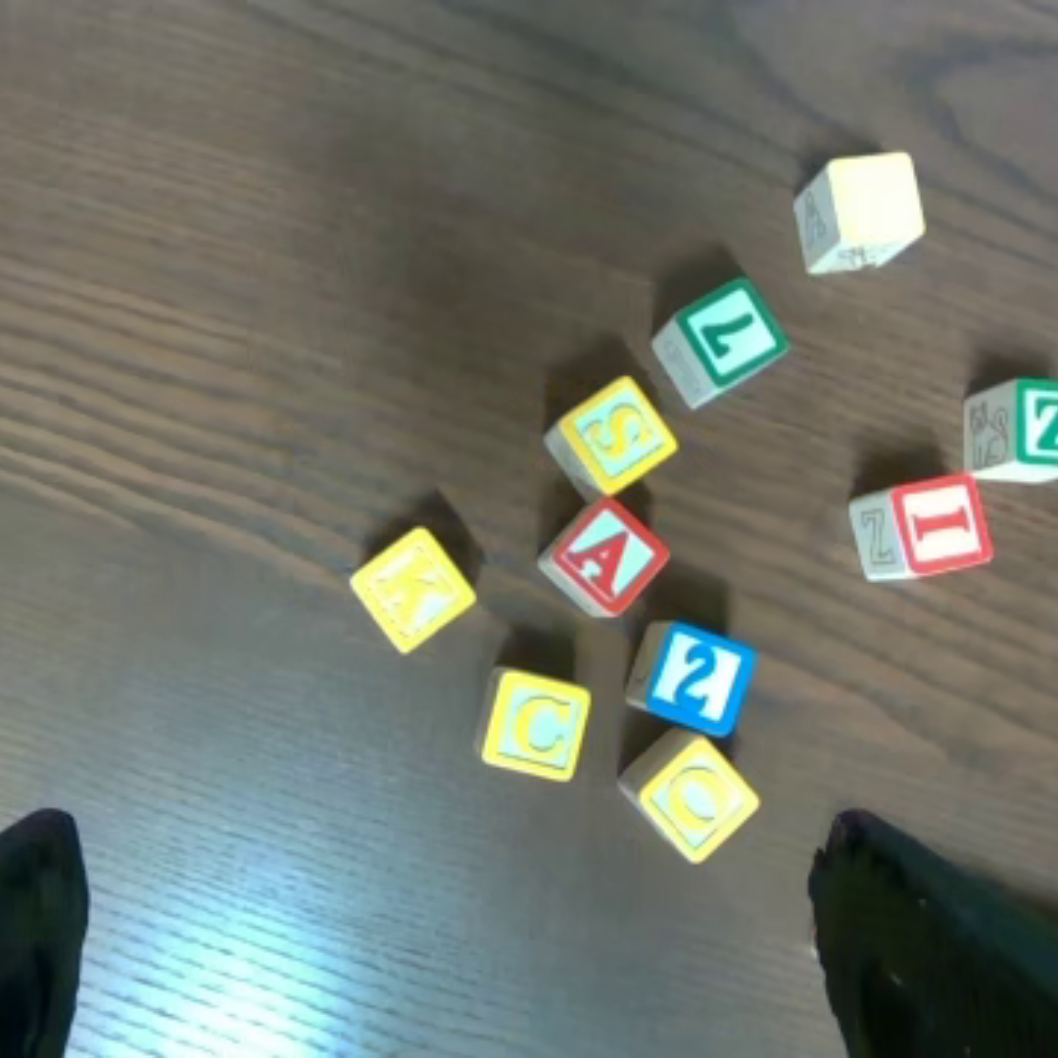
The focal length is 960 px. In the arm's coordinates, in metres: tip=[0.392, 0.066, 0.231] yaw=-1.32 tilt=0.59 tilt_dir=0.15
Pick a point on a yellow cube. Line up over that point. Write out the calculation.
Yellow cube: at (412, 589)
Going straight down, the gripper lands at: (389, 714)
Gap right in the picture ≈ 0.007 m
Gap up in the picture ≈ 0.042 m
Picture right, in the arm's axes = (cos(yaw), sin(yaw)) = (cos(-1.32), sin(-1.32)) = (0.248, -0.969)
Picture up, in the arm's axes = (-sin(yaw), cos(yaw)) = (0.969, 0.248)
Move = gap right × picture right + gap up × picture up = 0.007 × (0.248, -0.969) + 0.042 × (0.969, 0.248) = (0.042, 0.004) m
Target = tip + move = (0.392, 0.066) + (0.042, 0.004) = (0.434, 0.070) m
Length of the move = √(0.042² + 0.004²) = 0.042 m
Lined up before the move (within 0.02 m)? 0.042 ≥ 0.02, so no
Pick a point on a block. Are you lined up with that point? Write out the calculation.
Block: at (856, 207)
Going straight down, the gripper lands at: (389, 714)
Gap right in the picture ≈ 0.156 m
Gap up in the picture ≈ 0.174 m
Picture right, in the arm's axes = (cos(yaw), sin(yaw)) = (cos(-1.32), sin(-1.32)) = (0.248, -0.969)
Picture up, in the arm's axes = (-sin(yaw), cos(yaw)) = (0.969, 0.248)
Move = gap right × picture right + gap up × picture up = 0.156 × (0.248, -0.969) + 0.174 × (0.969, 0.248) = (0.207, -0.108) m
Target = tip + move = (0.392, 0.066) + (0.207, -0.108) = (0.599, -0.042) m
Length of the move = √(0.207² + (-0.108)²) = 0.233 m
Lined up (within 0.02 m)? 0.233 ≥ 0.02, so no
